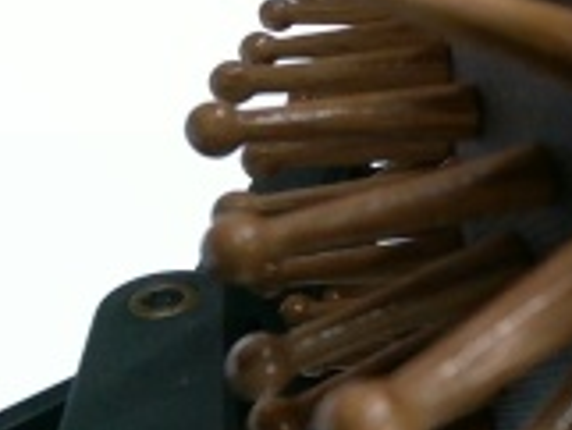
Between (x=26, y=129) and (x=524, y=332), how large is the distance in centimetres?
29.3

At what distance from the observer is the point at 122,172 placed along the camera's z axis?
33.7 cm

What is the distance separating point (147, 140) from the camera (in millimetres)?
352

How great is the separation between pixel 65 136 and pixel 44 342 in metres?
0.087

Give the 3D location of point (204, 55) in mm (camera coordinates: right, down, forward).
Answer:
(-39, -80, 400)

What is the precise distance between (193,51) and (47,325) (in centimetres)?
16.5

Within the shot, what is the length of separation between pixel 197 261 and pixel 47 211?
0.059 meters

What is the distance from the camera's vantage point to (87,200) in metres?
0.320

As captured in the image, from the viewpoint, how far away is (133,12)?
0.386m

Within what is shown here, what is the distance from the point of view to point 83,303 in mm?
298

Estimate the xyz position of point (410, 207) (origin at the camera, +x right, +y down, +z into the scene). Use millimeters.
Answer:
(12, -1, 71)

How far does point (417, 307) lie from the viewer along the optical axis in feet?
0.254

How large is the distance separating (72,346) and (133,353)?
21.3cm

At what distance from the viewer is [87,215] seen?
0.317m

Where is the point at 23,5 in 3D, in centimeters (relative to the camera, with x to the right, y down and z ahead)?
(-10.7, -8.8, 35.1)

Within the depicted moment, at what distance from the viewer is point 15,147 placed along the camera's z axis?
0.315 m

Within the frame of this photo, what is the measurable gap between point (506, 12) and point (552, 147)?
0.016 meters

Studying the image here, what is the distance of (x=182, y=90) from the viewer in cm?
37.9
